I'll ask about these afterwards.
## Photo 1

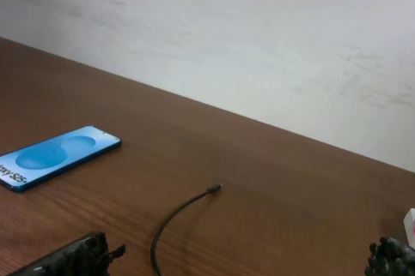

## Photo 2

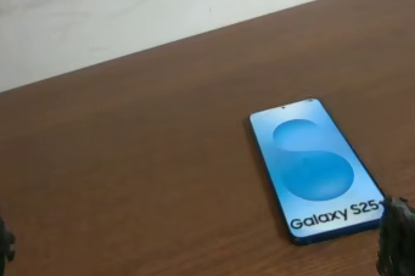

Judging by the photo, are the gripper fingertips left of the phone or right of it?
Left.

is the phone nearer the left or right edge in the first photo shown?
Left.

